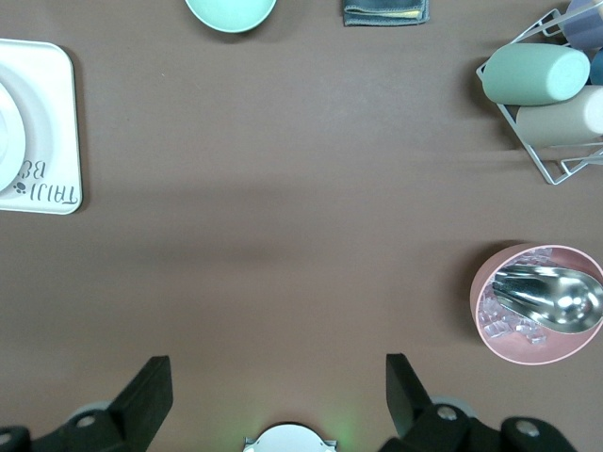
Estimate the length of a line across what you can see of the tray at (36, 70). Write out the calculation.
Actual span ≈ 26.7 cm
Edge pixels: (40, 42), (40, 212)
Apparent span = 212 − 42 = 170 px
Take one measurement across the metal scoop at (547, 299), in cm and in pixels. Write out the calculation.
Actual span ≈ 9.3 cm
Edge pixels: (545, 325), (550, 266)
Apparent span = √((550 − 545)² + (325 − 266)²) = 59 px
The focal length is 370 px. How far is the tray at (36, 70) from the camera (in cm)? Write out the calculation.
Depth = focal length × actual span ÷ apparent span = 370 × 26.7 ÷ 170 = 58.1 cm
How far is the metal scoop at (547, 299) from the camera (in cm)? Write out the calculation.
Depth = focal length × actual span ÷ apparent span = 370 × 9.3 ÷ 59 = 58.3 cm
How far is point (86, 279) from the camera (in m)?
0.647
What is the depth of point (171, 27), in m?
0.545
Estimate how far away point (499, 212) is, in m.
0.602
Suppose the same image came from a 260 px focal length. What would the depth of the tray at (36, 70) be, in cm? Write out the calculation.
Depth = focal length × actual span ÷ apparent span = 260 × 26.7 ÷ 170 = 40.8 cm
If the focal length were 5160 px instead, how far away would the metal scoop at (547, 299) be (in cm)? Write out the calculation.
Depth = focal length × actual span ÷ apparent span = 5160 × 9.3 ÷ 59 = 813.4 cm
